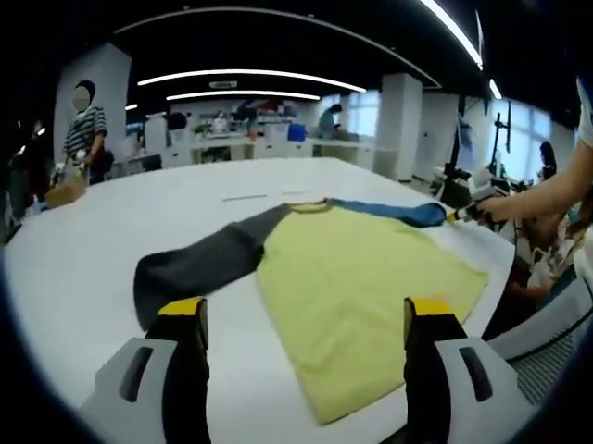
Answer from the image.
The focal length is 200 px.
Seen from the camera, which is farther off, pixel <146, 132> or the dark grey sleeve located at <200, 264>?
pixel <146, 132>
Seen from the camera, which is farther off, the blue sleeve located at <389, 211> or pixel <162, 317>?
blue sleeve located at <389, 211>
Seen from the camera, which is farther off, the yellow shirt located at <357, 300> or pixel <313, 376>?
yellow shirt located at <357, 300>
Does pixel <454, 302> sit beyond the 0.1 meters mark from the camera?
yep
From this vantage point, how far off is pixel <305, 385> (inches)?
5.1
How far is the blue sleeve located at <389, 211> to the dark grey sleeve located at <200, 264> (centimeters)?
45.5
